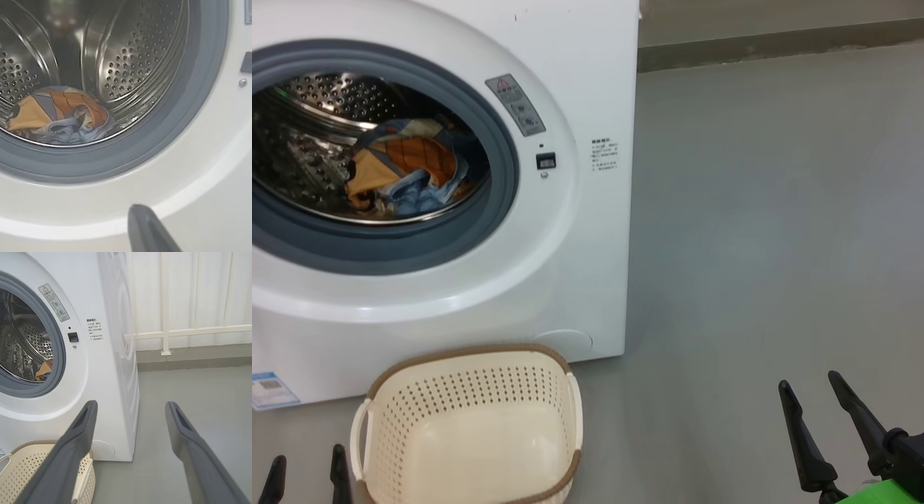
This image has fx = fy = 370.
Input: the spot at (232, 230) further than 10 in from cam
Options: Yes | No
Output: Yes
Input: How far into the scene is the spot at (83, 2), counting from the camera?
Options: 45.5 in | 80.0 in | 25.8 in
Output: 25.8 in
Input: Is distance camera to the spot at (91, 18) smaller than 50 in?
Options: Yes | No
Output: Yes
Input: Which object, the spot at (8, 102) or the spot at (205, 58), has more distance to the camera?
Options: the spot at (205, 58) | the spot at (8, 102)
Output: the spot at (8, 102)
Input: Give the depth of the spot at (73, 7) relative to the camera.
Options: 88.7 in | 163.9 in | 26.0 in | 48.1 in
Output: 26.0 in
